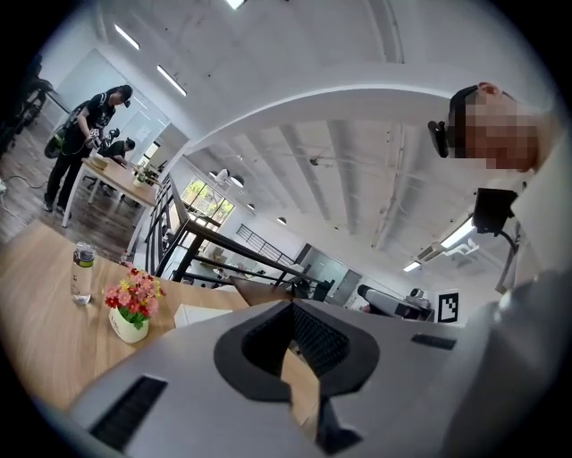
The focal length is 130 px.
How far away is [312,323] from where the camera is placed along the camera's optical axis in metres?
0.077

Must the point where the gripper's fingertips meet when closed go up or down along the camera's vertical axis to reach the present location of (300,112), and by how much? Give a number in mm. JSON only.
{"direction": "up", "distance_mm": 998}

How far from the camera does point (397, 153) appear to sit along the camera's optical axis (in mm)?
1565

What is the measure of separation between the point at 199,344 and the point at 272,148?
4670mm

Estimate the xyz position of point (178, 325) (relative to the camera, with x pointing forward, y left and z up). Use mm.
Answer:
(336, 382, -331)

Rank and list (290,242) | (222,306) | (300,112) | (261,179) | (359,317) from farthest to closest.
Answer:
(290,242), (261,179), (300,112), (222,306), (359,317)

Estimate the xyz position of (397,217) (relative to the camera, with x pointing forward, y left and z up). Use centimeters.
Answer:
(297.8, -287.0, 33.5)

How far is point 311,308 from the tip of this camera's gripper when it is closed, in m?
0.023

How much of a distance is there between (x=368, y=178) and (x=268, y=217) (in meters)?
5.002

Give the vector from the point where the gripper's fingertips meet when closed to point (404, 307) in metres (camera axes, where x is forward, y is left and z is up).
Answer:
(0.041, -0.170, -0.064)

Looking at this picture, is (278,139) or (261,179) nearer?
(278,139)

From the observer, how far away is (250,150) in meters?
4.349

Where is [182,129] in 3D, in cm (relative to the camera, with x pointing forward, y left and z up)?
(294.9, 323.7, 312.8)

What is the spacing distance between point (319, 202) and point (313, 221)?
151.0cm

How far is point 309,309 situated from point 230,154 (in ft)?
20.776

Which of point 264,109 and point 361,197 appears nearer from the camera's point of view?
point 264,109

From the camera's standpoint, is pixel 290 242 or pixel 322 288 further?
pixel 290 242

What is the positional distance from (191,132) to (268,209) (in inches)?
184.75

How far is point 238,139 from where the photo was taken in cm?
405.5

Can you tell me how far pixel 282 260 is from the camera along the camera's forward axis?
6.289 meters

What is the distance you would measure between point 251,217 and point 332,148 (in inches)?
206.60

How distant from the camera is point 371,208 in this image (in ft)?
11.552

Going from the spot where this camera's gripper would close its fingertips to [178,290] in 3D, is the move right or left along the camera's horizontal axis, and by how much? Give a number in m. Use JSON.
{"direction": "left", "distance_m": 0.537}

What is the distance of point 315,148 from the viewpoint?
3.050m

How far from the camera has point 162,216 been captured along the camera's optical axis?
1437mm

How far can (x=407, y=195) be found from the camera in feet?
7.257

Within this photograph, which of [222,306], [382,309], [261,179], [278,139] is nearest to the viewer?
[382,309]
